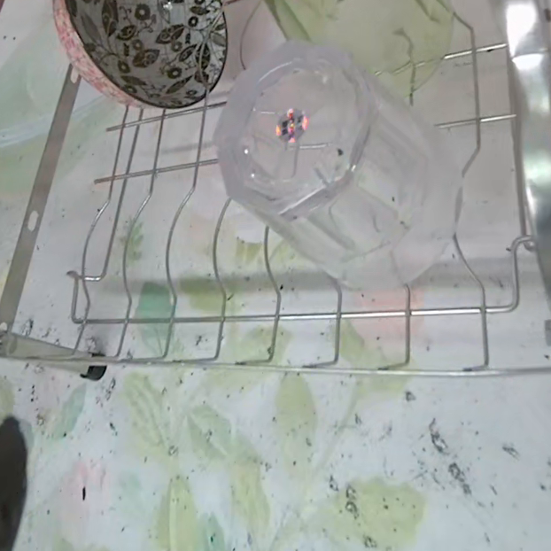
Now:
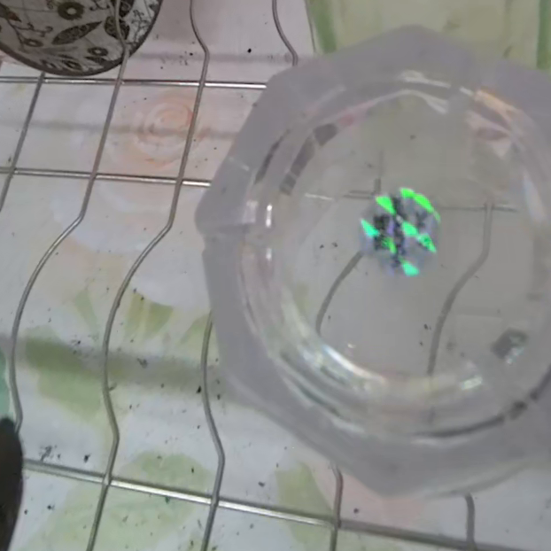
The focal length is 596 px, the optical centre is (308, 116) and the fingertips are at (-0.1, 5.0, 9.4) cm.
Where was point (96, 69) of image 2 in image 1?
[191, 102]
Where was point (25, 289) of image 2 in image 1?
[168, 238]
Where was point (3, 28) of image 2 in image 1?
[138, 90]
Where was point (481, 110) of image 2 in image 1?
[318, 66]
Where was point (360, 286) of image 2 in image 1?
[276, 154]
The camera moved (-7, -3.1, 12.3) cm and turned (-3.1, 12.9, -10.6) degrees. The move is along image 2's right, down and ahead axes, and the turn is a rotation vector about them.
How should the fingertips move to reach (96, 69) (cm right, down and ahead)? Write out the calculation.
In image 1: (191, 102)
Lens distortion: small
Without the rotation = (191, 102) rotated by (3.1, -12.9, 10.6) degrees = (51, 31)
Parallax in x = 51 - 96 = -45 px
Pixels from centre = 51 - 308 = -257 px
Depth = (focal length * move right - pixels from centre * move ahead) / parallax = (596 * (-7) - (-257) * 12.3) / (-45) = (-4172 - (-3161.1)) / (-45) = -1010.9 / (-45) = 22.5 cm
Right of the camera = (x - centre x) * depth / focal length = (96 - 308) * 22.5 / 596 = -8.0 cm
Down from the camera = (y - centre y) * depth / focal length = (69 - 116) * 22.5 / 596 = -1.8 cm
Offset = (right, down, depth) - fingertips = (-8.0, -1.8, 22.5) - (-0.1, 5.0, 9.4) = (-7.9, -6.8, 13.1) cm
Between the fingers? no
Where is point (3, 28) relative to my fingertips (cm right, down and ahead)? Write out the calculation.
In image 1: (138, 90)
Lens distortion: small
Without the rotation = (138, 90) rotated by (3.1, -12.9, 10.6) degrees = (-9, 6)
Parallax in y = 6 - 28 = -22 px
Pixels from centre = 6 - 116 = -110 px
Depth = (focal length * move down - pixels from centre * move ahead) / parallax = (596 * (-3.1) - (-110) * 12.3) / (-22) = (-1847.6 - (-1353)) / (-22) = -494.6 / (-22) = 22.5 cm
Right of the camera: about -11.5 cm
Down from the camera: about -3.1 cm
Offset = (right, down, depth) - fingertips = (-11.5, -3.1, 22.5) - (-0.1, 5.0, 9.4) = (-11.4, -8.1, 13.1) cm
Between the fingers? no
